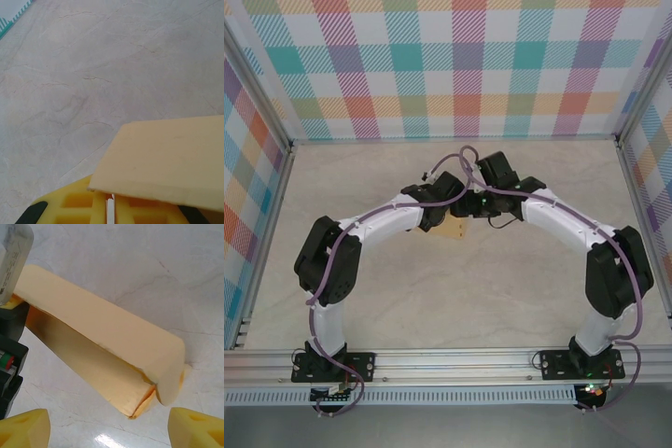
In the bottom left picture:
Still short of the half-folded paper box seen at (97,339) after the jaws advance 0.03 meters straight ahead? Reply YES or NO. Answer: YES
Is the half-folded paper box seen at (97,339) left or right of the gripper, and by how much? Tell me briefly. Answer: Estimate: 0.006 meters to the left.
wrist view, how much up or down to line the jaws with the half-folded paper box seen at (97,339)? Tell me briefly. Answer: Looks like 0.017 meters up.
